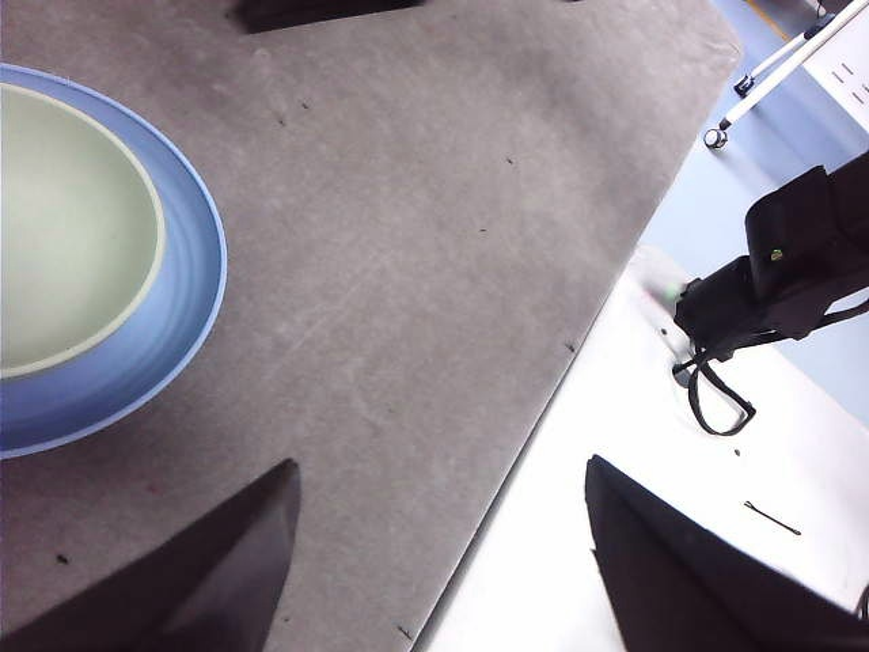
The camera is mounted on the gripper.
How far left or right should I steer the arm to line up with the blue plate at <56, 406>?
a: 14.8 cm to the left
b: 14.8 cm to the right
a: 14.8 cm to the left
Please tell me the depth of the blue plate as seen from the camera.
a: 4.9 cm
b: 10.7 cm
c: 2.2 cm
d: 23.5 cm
d: 23.5 cm
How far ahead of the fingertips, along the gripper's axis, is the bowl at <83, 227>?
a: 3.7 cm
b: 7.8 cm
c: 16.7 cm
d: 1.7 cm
c: 16.7 cm
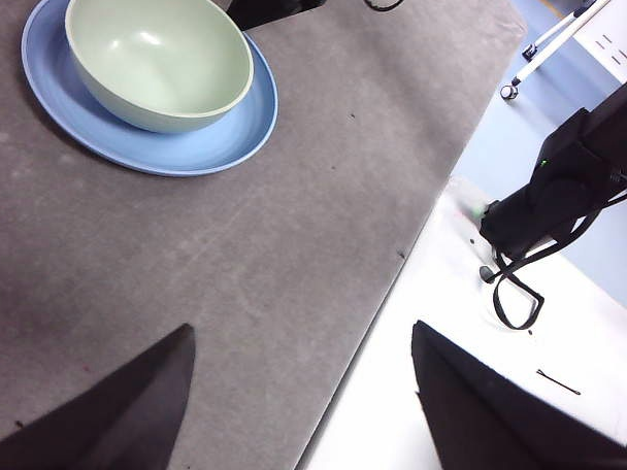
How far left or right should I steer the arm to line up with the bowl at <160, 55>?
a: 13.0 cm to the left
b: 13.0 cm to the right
a: 13.0 cm to the left
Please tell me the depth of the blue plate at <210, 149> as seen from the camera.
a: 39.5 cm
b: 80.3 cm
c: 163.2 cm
a: 39.5 cm
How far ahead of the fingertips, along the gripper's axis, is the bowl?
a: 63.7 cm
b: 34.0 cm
b: 34.0 cm
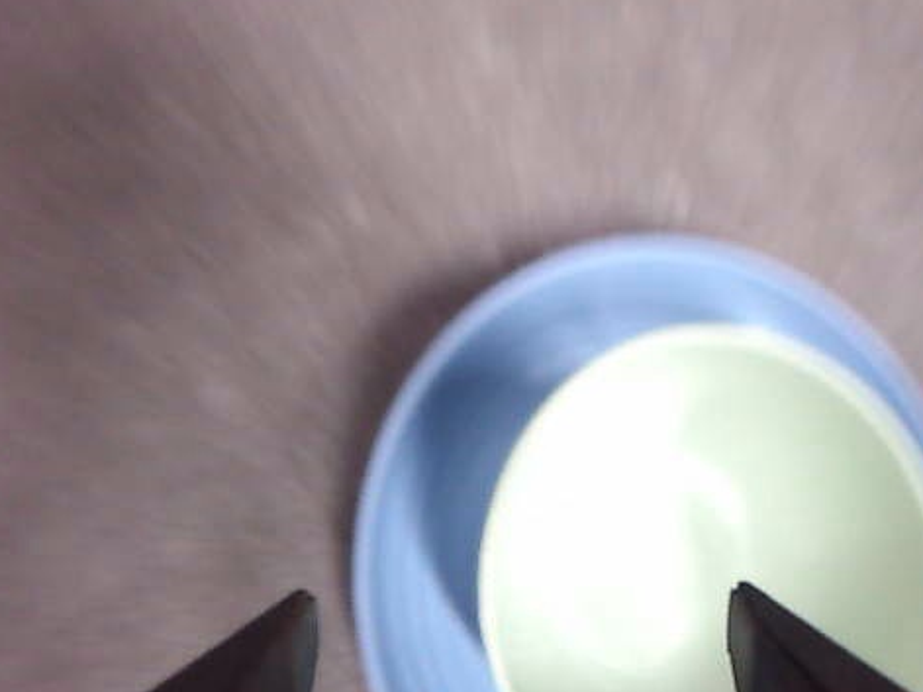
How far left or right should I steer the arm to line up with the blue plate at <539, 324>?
0.3 cm to the right
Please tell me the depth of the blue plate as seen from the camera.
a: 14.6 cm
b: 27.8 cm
b: 27.8 cm
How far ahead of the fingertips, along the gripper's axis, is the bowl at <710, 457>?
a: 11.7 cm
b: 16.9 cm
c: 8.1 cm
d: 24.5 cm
b: 16.9 cm
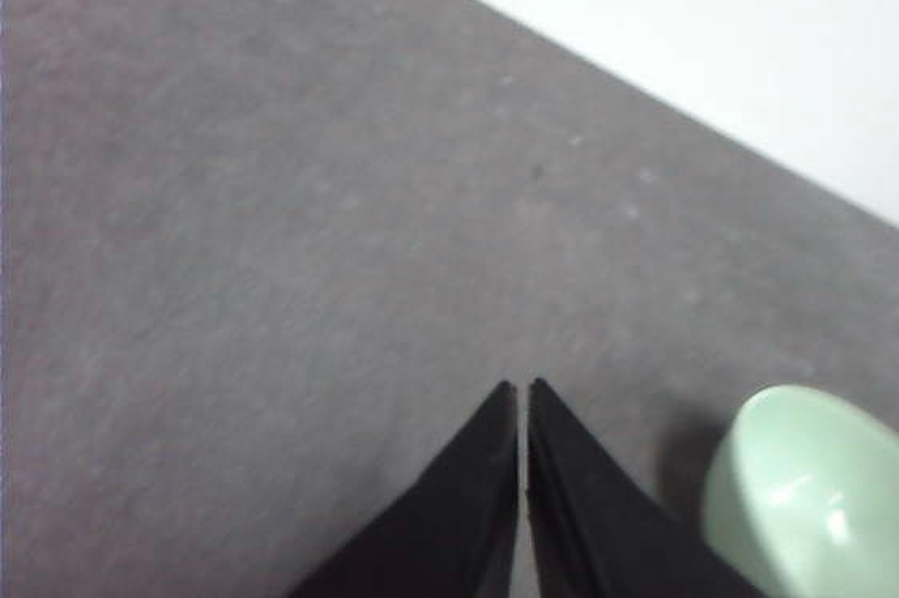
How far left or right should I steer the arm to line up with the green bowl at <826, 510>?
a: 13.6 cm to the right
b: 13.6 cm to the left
a: 13.6 cm to the right
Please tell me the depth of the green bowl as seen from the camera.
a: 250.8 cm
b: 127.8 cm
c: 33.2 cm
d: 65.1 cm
c: 33.2 cm
